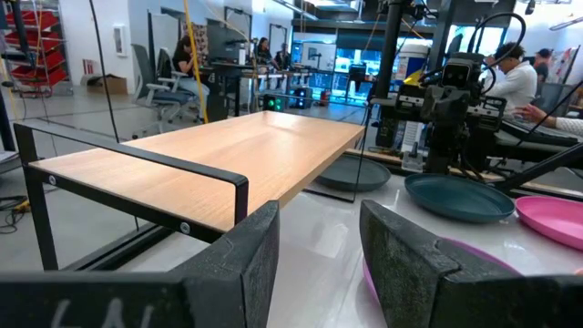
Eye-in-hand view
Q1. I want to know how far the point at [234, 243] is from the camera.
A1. approximately 7.2 centimeters

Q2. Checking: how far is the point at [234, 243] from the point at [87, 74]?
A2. approximately 694.1 centimeters

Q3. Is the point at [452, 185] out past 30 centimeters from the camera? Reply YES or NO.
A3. YES

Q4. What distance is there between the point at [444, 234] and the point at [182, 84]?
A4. approximately 435.4 centimeters

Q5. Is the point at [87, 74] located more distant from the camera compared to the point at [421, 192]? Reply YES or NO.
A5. YES

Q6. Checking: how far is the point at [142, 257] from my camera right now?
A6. approximately 36.9 centimeters

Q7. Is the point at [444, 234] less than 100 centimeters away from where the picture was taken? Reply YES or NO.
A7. YES

